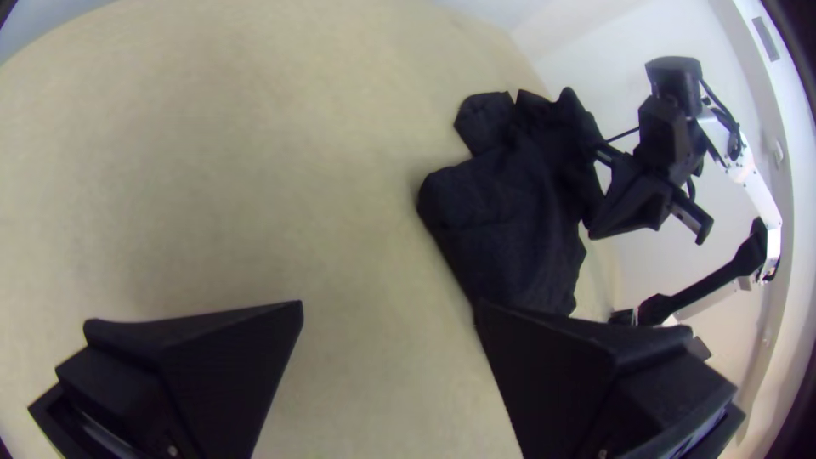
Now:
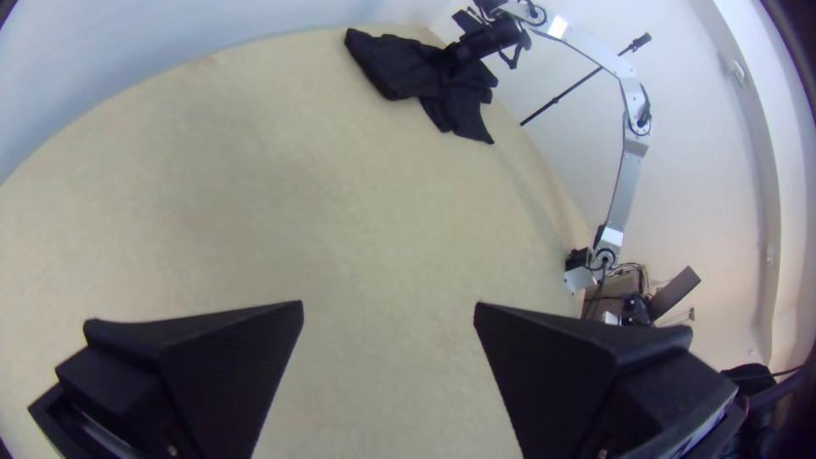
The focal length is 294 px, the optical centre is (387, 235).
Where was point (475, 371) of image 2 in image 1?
hidden
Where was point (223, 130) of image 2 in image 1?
[284, 72]
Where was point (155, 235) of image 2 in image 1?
[135, 223]
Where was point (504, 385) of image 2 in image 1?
on the gripper
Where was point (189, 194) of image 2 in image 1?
[209, 159]
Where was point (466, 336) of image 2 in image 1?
hidden
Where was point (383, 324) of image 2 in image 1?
[465, 400]
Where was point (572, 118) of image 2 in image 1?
hidden
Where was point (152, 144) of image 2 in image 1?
[167, 66]
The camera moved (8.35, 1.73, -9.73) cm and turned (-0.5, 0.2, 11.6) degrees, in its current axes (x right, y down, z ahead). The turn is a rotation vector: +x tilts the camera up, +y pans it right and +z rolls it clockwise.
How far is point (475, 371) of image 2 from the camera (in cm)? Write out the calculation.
In image 1: hidden, so can't triangulate
Estimated depth ~ 32.2 cm
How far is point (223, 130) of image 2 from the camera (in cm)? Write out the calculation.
In image 1: (284, 72)
Lens distortion: too large to triangulate
Estimated depth ~ 26.3 cm
